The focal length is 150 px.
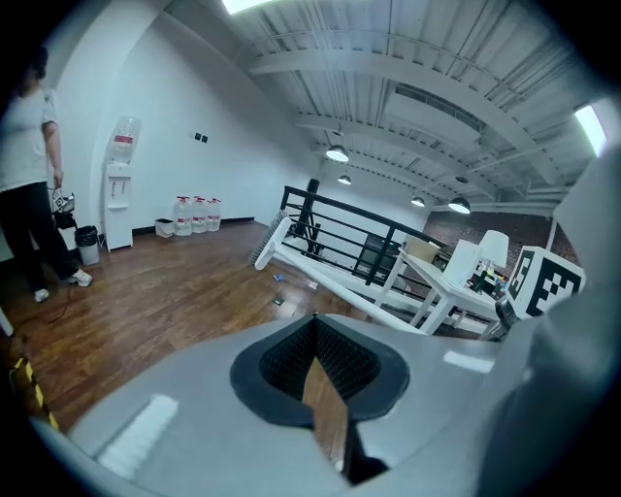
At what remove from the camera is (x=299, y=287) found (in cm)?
153.5

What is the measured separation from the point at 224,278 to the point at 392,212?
21.596 ft

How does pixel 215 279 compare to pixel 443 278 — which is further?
pixel 215 279

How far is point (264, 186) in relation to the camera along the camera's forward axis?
3.349 metres

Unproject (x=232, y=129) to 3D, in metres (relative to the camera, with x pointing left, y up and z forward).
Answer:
(1.312, 1.923, 1.908)

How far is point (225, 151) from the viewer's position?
2.015m

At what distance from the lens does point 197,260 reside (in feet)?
4.341

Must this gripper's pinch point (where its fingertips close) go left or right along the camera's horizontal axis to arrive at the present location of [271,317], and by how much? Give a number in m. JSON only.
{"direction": "left", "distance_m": 0.310}

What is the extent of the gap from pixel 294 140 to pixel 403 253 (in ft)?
13.584

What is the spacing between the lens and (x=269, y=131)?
8.764ft

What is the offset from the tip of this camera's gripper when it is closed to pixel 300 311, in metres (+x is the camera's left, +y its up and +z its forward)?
(0.099, -0.526, 1.089)

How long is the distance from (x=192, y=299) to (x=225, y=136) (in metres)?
2.436

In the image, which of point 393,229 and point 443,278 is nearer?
point 443,278

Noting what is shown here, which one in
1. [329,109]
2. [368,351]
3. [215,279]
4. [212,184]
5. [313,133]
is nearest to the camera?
[368,351]

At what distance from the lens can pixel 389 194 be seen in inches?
227.36

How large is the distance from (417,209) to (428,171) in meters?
2.356

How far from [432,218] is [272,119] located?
278.48 inches

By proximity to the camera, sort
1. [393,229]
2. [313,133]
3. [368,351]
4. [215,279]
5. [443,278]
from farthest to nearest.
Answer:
1. [313,133]
2. [393,229]
3. [215,279]
4. [443,278]
5. [368,351]

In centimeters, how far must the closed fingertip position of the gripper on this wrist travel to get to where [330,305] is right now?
140.8

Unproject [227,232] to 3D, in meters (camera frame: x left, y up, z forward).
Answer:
(1.434, 0.202, 2.326)

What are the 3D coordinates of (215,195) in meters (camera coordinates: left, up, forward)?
(1.638, 0.841, 2.208)

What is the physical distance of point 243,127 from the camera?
6.777 feet

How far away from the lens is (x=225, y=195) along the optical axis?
95.04 inches

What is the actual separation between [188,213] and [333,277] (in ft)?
7.229

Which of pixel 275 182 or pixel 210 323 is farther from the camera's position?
pixel 275 182

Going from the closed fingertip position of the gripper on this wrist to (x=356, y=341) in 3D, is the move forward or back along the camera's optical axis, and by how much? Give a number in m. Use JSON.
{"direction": "back", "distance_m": 0.040}

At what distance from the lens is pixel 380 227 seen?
5795 mm
